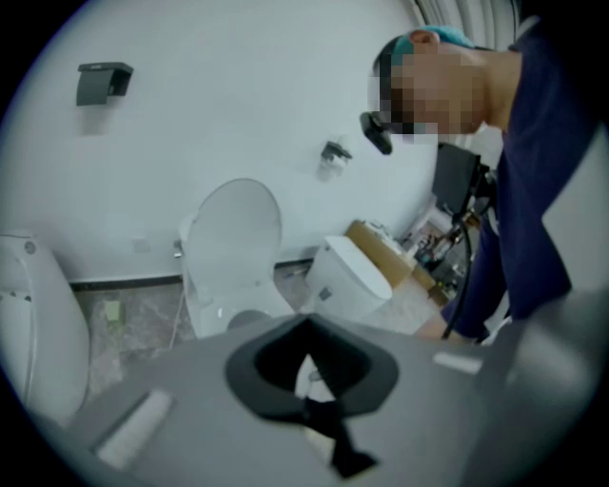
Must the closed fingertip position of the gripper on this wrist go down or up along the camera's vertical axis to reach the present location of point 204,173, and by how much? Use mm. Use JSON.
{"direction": "up", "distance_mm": 352}

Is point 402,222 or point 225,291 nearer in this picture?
point 225,291

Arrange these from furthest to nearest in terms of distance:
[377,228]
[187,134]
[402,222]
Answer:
[402,222], [377,228], [187,134]

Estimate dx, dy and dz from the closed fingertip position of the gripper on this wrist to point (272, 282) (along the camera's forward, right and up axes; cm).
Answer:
(54.6, -15.9, -13.0)

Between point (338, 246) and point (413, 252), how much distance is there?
40.40 inches

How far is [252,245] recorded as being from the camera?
520 mm

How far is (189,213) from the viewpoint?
0.570 m

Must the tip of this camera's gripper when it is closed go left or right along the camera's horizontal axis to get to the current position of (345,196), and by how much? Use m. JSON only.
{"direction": "right", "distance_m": 0.347}

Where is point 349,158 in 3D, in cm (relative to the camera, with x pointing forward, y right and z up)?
(77.8, 27.4, 51.9)

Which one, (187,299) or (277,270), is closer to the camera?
(187,299)

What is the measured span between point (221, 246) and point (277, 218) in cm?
22.5

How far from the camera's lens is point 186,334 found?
22.01 inches

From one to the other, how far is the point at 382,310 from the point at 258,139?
2.140 m

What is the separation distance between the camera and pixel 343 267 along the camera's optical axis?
100.9 centimetres

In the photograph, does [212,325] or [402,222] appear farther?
[402,222]

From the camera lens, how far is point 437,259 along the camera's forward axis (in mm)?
3355

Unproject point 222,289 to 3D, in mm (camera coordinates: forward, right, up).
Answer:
(499, -320, -181)

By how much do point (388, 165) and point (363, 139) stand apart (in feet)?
1.870

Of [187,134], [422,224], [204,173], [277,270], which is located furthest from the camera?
[422,224]

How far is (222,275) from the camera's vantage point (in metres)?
0.482

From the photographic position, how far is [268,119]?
0.497 metres

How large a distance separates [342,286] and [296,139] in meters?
0.999

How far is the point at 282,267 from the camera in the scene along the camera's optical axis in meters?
1.346

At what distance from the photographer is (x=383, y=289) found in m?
0.975

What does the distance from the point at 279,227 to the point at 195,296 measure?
414 millimetres

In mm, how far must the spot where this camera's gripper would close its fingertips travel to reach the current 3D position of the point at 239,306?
509

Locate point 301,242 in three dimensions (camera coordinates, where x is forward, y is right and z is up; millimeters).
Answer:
(1254, -30, 11)
